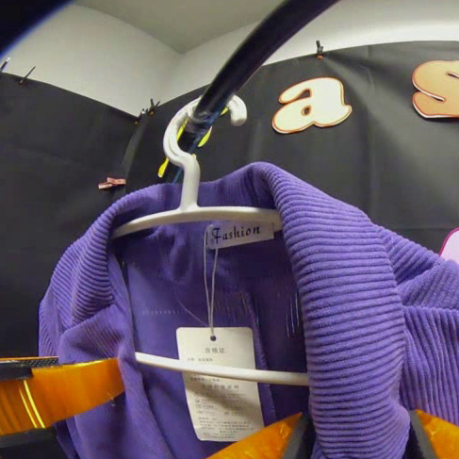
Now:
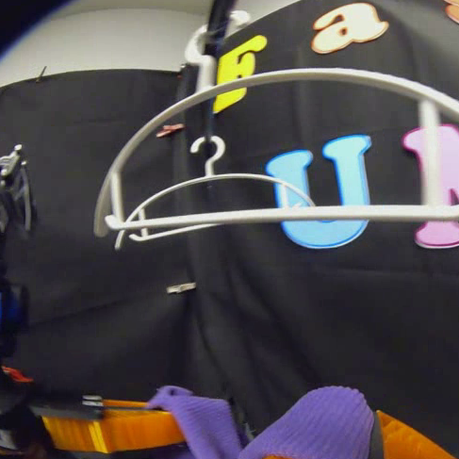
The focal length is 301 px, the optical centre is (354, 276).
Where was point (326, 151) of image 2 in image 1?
hidden
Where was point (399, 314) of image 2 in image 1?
hidden
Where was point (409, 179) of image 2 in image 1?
hidden
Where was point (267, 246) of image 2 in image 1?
hidden
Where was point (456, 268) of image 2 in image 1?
hidden
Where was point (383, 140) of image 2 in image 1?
hidden
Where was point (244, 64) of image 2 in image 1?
hidden
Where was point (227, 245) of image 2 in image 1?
hidden
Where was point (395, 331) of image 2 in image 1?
hidden
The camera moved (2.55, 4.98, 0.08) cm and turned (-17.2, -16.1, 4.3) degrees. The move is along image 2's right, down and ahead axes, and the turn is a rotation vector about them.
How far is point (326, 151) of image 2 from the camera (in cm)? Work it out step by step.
Match in image 1: hidden, so can't triangulate
Depth ≈ 66.1 cm
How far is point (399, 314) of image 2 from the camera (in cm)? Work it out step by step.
Match in image 1: hidden, so can't triangulate
Depth ≈ 67.9 cm
